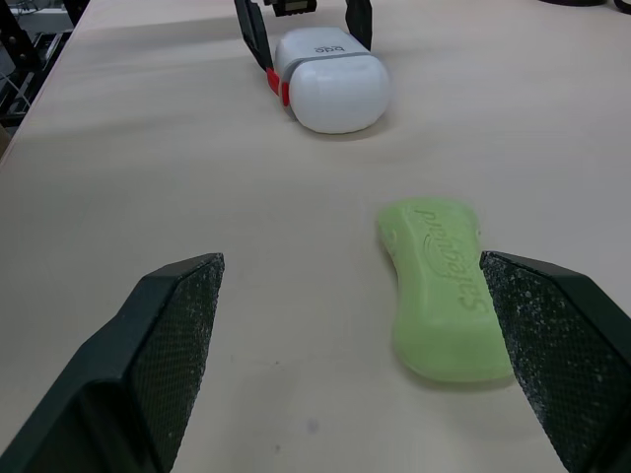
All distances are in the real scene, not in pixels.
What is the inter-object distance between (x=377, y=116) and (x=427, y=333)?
0.579ft

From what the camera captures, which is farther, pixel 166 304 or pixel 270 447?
pixel 270 447

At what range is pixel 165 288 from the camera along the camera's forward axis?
71 mm

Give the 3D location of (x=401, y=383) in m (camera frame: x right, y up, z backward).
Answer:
(0.032, -0.056, -0.146)

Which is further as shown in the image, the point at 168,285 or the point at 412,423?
the point at 412,423

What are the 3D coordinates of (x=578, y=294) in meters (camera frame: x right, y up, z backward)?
(0.047, -0.010, -0.069)

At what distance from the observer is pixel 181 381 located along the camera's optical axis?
0.073m

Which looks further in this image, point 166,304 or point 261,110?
point 261,110

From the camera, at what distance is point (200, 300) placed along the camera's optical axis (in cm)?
8.5

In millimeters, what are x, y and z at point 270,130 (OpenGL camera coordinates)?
(-34, 78, -282)

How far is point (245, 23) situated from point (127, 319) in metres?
0.280

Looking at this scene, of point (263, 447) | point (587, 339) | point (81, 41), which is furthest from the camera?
point (81, 41)

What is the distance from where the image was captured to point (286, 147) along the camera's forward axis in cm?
26.7

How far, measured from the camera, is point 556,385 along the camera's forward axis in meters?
0.072

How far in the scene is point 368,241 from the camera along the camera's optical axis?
0.652 feet

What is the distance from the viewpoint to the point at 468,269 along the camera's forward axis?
0.154 metres

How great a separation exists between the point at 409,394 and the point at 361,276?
5.9 cm

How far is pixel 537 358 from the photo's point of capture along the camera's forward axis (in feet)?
0.253

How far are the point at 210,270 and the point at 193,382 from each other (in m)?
0.026

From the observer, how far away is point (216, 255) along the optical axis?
0.100 m

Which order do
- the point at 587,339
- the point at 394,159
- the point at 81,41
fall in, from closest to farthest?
the point at 587,339
the point at 394,159
the point at 81,41
